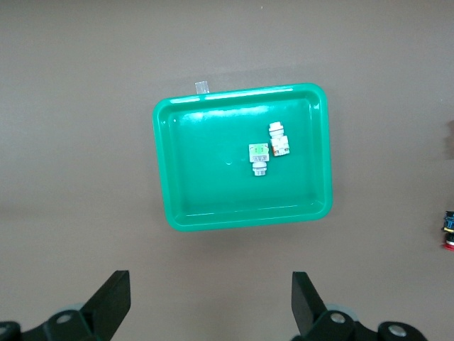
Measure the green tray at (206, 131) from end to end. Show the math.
True size: about 32.9 cm
Edges: (158, 166), (329, 149)
Size in pixels = sqrt((329 - 158)^2 + (166 - 149)^2) = 172 px
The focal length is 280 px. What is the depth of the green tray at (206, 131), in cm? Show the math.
Depth = focal length * true size / size in pixels = 280 * 32.9 / 172 = 53.6 cm
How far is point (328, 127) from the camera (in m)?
0.522
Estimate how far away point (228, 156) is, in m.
0.560
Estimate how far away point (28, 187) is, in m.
0.585
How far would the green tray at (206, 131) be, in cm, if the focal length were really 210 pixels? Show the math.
Depth = focal length * true size / size in pixels = 210 * 32.9 / 172 = 40.2 cm
